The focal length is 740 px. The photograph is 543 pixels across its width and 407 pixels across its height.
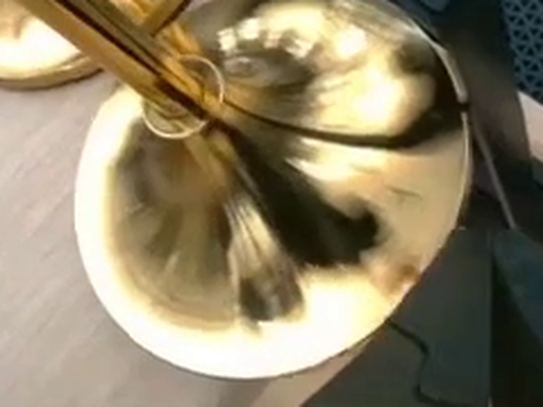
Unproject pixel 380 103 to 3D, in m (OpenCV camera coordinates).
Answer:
(0.017, -0.015, 0.111)

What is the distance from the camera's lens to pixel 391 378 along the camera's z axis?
0.208 feet

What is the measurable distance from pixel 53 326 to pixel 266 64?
0.06 m

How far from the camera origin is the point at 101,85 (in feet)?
0.47

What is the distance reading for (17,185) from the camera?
145 mm

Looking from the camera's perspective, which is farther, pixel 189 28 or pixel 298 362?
pixel 189 28

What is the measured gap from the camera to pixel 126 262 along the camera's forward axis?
0.12 meters

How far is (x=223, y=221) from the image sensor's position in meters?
0.12

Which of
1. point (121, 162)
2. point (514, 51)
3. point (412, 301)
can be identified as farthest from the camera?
point (514, 51)

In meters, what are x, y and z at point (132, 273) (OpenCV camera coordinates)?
(-0.021, 0.011, 0.123)

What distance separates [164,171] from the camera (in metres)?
0.12

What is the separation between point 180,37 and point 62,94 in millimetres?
29

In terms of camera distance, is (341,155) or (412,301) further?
(341,155)

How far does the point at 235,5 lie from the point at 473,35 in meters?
0.05

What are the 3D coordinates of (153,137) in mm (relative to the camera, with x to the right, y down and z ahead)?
(-19, -11, 127)

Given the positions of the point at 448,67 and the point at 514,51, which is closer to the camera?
the point at 448,67

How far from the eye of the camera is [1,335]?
0.14 metres

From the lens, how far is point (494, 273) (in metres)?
0.09

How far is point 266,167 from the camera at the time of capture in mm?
117

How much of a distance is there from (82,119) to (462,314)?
9.1 cm

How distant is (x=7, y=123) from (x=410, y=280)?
0.09 m

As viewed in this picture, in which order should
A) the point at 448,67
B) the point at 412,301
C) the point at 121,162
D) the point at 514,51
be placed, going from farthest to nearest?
the point at 514,51
the point at 121,162
the point at 448,67
the point at 412,301

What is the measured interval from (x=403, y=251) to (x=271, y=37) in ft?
0.14
